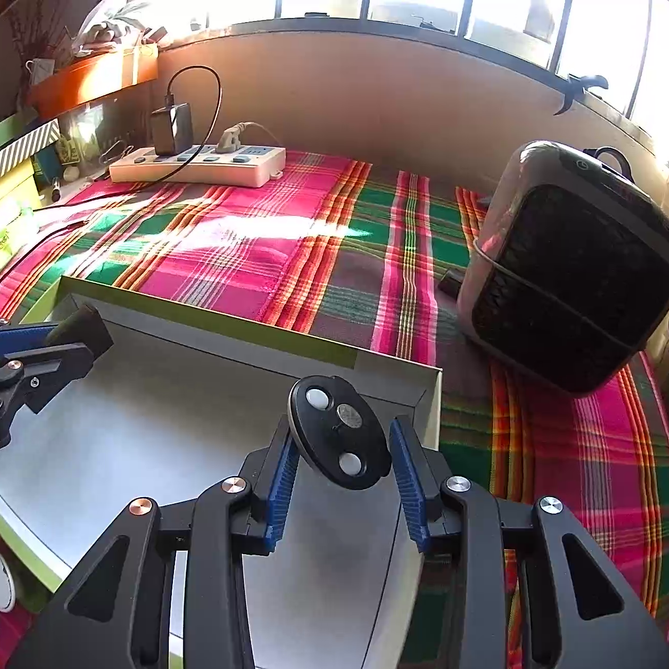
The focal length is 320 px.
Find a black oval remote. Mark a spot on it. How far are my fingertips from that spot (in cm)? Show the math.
Where the fingertips would meet: pixel (344, 432), depth ≈ 12.9 cm
Black oval remote: pixel (336, 430), depth ≈ 10.9 cm
Ahead = object depth - fingertip depth = 10.9 - 12.9 = -2.0 cm
Right of the fingertips ≈ -0.3 cm
Down from the fingertips ≈ -0.6 cm
Straight-line distance = √(ahead² + right² + down²) = √((-2.0)² + (-0.3)² + (-0.6)²) = 2.1 cm
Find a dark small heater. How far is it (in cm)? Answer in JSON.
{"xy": [579, 265], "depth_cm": 11.4}
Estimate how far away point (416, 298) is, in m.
0.208
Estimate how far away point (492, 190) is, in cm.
39.6
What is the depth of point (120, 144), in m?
0.377
